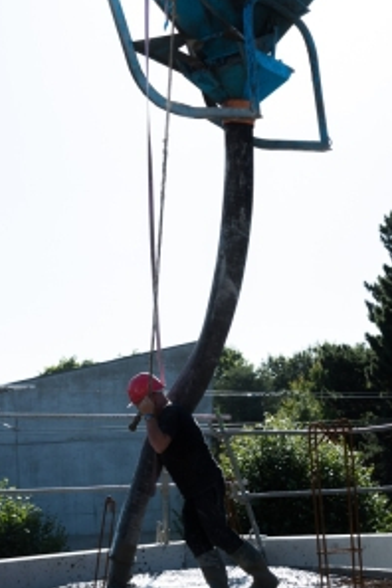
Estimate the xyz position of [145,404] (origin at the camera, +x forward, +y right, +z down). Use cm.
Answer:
(659, -28, 61)

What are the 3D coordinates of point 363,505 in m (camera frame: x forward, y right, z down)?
(14.31, 2.00, 2.53)

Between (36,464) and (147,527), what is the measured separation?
2.58 m

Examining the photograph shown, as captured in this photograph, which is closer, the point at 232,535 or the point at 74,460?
the point at 232,535

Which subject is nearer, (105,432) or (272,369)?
(105,432)

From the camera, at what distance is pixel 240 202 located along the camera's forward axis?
7273 millimetres

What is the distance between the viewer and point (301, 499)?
13.6 m

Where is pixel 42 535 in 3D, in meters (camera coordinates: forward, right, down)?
(14.94, -1.89, 2.97)

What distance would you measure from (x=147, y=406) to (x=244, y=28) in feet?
7.58

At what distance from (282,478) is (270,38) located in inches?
306

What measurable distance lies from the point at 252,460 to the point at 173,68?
787cm

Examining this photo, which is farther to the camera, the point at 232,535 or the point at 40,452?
the point at 40,452

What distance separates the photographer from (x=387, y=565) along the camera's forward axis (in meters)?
8.01

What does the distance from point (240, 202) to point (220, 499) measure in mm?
1808

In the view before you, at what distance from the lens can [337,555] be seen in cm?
844

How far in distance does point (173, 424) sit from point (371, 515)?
853cm

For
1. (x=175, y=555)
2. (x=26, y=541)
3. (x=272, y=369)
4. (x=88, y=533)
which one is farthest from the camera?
(x=272, y=369)

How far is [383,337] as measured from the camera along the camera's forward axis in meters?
26.2

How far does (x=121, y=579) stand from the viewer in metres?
7.23

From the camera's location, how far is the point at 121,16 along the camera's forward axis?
726 cm

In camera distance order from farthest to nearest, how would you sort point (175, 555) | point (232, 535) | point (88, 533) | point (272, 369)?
point (272, 369)
point (88, 533)
point (175, 555)
point (232, 535)

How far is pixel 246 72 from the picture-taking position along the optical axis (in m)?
7.17

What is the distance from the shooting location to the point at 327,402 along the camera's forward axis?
101 feet
